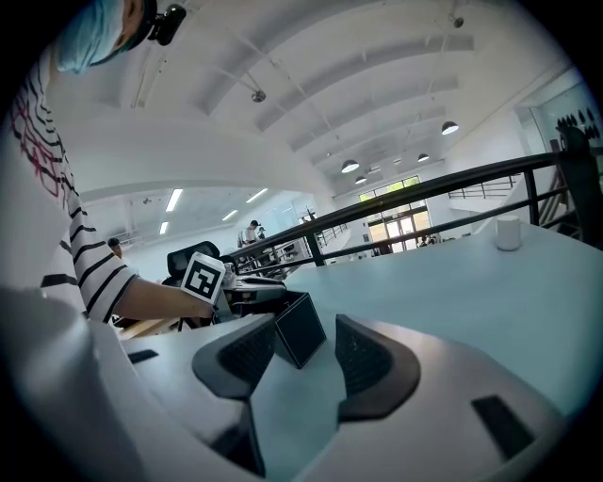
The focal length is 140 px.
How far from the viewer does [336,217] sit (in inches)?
29.75

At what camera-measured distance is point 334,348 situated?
0.247 metres

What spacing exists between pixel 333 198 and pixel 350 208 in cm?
678.6

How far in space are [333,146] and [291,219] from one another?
3.350m

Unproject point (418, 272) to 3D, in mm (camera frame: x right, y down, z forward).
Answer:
(371, 94, 381)

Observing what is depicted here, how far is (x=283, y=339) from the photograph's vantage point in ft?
0.671

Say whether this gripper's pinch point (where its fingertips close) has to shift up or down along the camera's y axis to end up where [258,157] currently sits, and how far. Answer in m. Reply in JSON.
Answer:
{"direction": "up", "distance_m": 2.148}

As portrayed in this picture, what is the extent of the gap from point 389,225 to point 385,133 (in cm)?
465.6

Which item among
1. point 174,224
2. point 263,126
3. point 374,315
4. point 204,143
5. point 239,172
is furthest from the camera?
point 174,224

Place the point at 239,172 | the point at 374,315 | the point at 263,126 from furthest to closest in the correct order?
the point at 263,126
the point at 239,172
the point at 374,315

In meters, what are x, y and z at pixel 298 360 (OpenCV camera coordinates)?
(-0.009, 0.210, 0.214)

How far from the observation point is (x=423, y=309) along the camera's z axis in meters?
0.243

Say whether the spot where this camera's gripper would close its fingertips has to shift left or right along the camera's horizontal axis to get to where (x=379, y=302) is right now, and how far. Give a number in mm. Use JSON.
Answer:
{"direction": "right", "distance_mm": 208}

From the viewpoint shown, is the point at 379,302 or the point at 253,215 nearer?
the point at 379,302

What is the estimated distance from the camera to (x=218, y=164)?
6.990 ft

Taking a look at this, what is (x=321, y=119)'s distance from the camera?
3.398 metres

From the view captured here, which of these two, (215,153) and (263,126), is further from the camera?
(263,126)

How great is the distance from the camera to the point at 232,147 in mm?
2438

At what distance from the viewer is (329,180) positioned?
689.6cm

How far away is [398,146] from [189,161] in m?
7.131

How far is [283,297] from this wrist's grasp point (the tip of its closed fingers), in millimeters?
203

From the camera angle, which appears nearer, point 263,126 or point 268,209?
point 263,126

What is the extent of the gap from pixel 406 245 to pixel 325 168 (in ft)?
19.119

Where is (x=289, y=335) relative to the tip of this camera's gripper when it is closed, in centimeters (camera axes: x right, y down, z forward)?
(-1.6, 10.1, 10.6)

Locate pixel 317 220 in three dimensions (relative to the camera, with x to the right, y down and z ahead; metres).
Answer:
(0.080, -0.131, 0.820)

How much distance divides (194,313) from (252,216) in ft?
19.942

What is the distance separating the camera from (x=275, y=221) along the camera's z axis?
592.3cm
